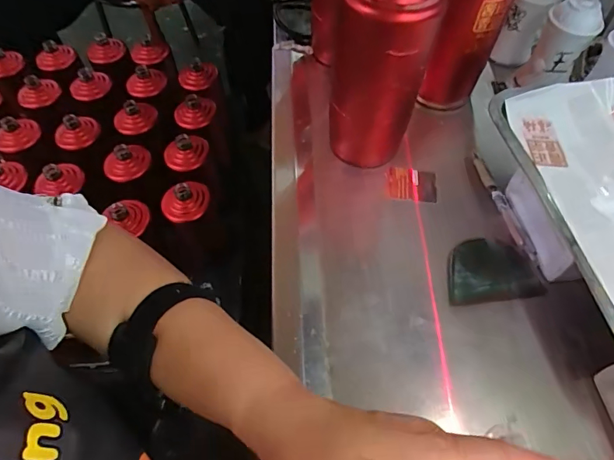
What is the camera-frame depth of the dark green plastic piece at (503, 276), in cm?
37.5
